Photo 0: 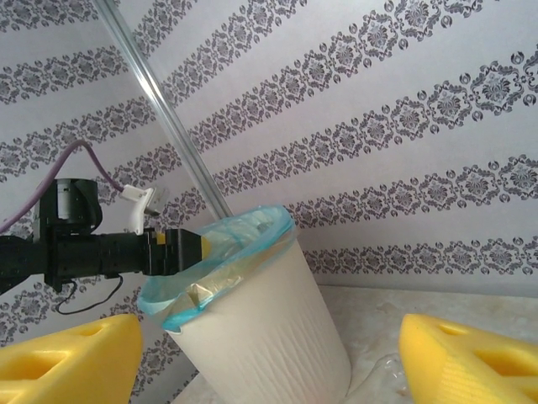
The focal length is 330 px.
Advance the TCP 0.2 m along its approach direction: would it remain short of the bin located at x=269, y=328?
yes
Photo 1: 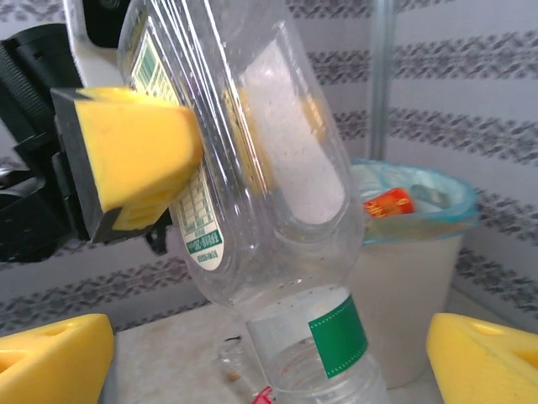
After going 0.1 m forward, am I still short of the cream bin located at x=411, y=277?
yes
